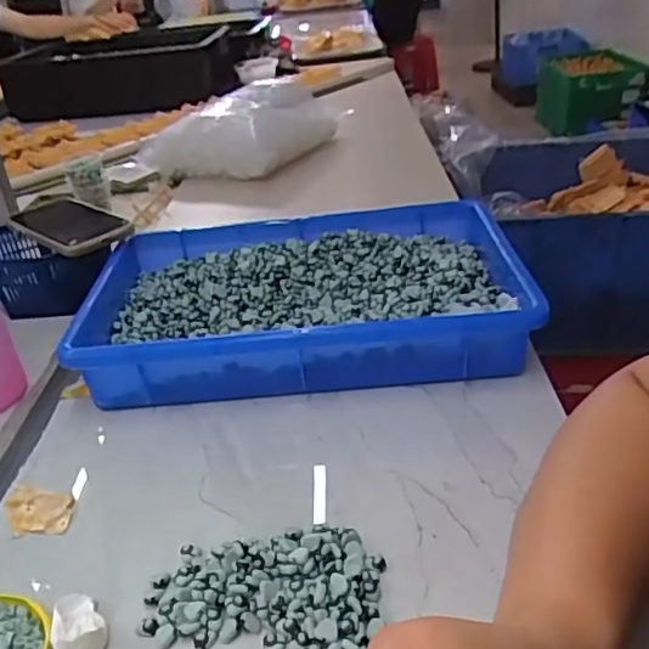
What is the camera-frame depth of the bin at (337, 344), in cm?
61.5
